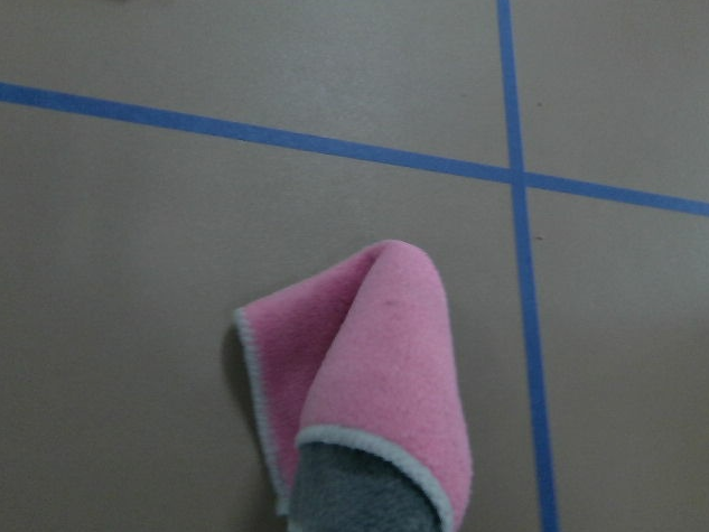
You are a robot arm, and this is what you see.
depth from camera for point (421, 53) About 32.1 cm
How much distance separates the camera from point (52, 170)? About 24.1 cm
how far away is point (227, 498) from the camera in this shot About 22.1 cm
What's the camera-distance offset of point (120, 182) beyond point (169, 498)? About 3.3 cm
How far back from the lens is point (143, 346)? About 23.0 cm
